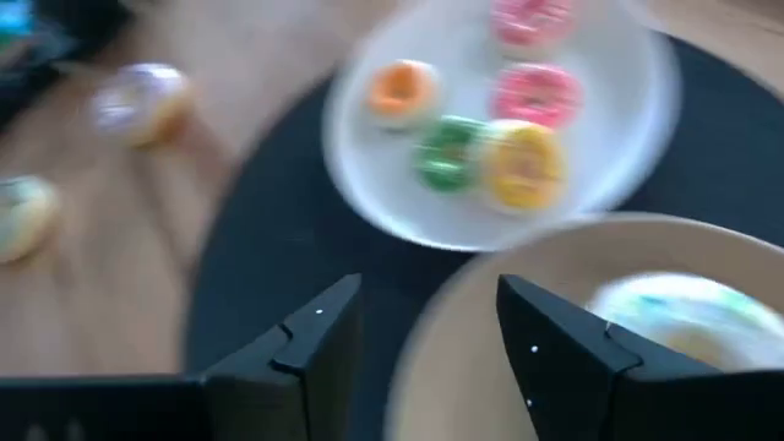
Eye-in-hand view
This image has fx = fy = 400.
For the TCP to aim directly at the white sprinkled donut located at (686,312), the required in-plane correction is 0.105m right and 0.033m down.
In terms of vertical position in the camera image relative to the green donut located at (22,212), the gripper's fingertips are further down.
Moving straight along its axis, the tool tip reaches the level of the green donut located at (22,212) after 0.246m.
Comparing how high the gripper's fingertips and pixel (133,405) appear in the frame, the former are higher.
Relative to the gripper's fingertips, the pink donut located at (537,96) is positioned 0.069m right, 0.044m up and 0.141m forward.
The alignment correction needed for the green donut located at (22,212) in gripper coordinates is 0.356m left and 0.063m down.
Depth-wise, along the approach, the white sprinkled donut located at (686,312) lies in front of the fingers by 0.039m.
